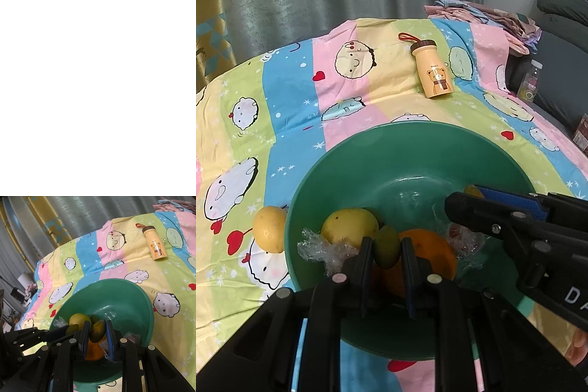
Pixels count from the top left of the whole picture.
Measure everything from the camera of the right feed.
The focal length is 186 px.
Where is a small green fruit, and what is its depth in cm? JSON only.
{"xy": [387, 251], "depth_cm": 11.1}
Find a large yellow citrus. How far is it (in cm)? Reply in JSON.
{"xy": [349, 227], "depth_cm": 15.2}
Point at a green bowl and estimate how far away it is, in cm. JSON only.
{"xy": [358, 168], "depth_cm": 19.7}
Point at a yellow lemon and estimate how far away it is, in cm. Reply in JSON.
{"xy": [269, 229], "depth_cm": 16.8}
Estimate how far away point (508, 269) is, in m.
0.120
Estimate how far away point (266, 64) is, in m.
0.271
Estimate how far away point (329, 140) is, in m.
0.305
